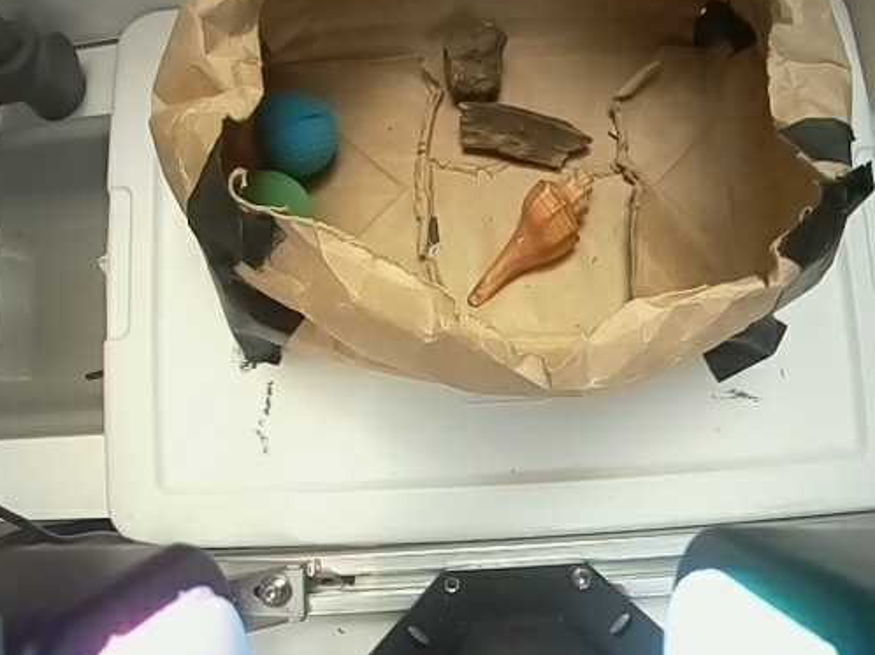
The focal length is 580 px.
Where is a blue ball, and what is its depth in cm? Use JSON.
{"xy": [297, 139], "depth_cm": 27.5}
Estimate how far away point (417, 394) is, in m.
0.290
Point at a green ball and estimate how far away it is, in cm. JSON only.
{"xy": [269, 188], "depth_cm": 26.9}
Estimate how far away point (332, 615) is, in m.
0.283
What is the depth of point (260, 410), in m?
0.293
